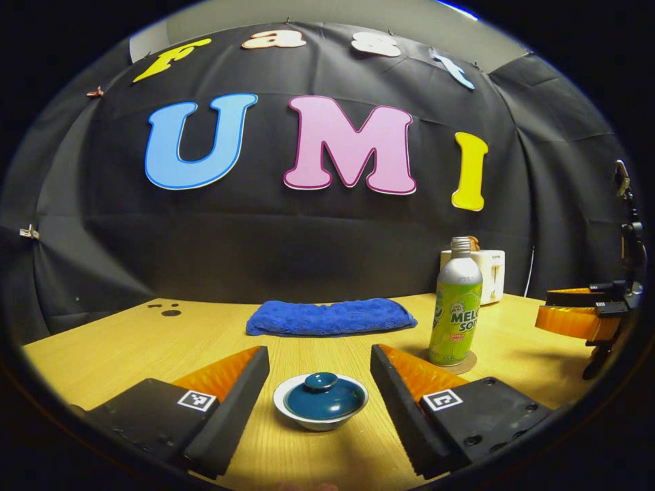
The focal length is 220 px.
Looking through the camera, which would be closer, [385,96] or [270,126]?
[270,126]

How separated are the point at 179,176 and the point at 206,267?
29.7 centimetres

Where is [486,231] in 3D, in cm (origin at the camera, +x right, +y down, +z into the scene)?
(59.0, -6.3, 66.1)

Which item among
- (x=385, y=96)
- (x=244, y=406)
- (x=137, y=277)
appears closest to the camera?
(x=244, y=406)

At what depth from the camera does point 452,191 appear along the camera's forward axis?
0.63 metres

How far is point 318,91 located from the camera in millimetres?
519

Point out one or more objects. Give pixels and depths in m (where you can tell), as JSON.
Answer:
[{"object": "fluffy blue cloth towel", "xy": [331, 316], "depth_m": 0.437}, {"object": "light wood-grain tabletop", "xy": [108, 348]}]

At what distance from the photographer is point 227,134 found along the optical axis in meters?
0.48

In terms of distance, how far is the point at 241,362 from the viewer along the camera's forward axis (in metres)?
0.10

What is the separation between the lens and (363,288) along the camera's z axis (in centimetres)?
63.2

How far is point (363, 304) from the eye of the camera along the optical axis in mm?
520

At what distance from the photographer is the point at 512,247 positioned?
2.199ft

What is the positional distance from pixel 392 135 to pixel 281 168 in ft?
1.15

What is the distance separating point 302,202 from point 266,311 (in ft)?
1.06

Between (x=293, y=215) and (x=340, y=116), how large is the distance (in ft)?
1.17

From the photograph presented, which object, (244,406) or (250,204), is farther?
(250,204)

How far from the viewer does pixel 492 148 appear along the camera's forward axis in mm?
622

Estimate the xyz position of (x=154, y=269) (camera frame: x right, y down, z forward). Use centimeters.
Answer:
(-51.8, 7.9, 50.8)
